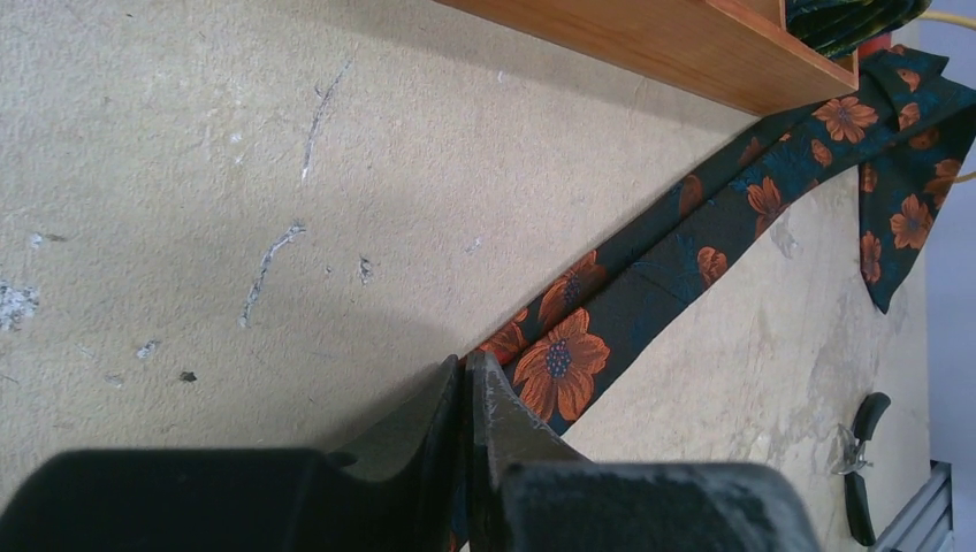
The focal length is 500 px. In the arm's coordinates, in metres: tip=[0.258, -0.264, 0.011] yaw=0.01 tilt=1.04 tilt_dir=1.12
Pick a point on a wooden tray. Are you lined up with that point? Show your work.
Wooden tray: at (713, 46)
Spot straight below the gripper: (456, 362)
Offset right in the picture ≈ 0.094 m
Offset up in the picture ≈ 0.118 m
Picture right, in the arm's axes = (cos(yaw), sin(yaw)) = (cos(0.01), sin(0.01)) = (1.000, 0.010)
Picture up, in the arm's axes = (-sin(yaw), cos(yaw)) = (-0.010, 1.000)
Move = offset right · picture right + offset up · picture up = 0.094 · (1.000, 0.010) + 0.118 · (-0.010, 1.000) = (0.093, 0.119) m
Target = tip + move = (0.258, -0.264) + (0.093, 0.119) = (0.351, -0.145) m
Distance to move = √(0.093² + 0.119²) = 0.151 m
Lined up (within 0.02 m)? 0.151 ≥ 0.02, so no
